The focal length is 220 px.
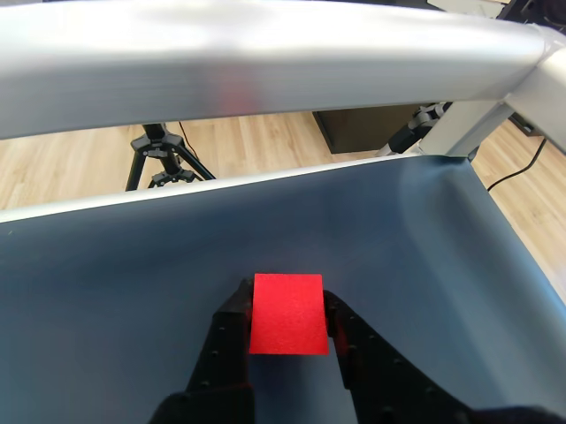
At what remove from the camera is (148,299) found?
14.0 centimetres

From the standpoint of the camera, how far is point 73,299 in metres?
0.135

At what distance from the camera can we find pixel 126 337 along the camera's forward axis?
0.428 ft

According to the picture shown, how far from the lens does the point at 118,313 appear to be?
0.443 ft

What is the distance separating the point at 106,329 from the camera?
0.131 m

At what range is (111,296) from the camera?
5.44 inches

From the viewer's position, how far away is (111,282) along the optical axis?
0.141m

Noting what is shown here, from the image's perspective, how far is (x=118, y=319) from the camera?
0.438ft

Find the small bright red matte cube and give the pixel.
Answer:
[286,314]
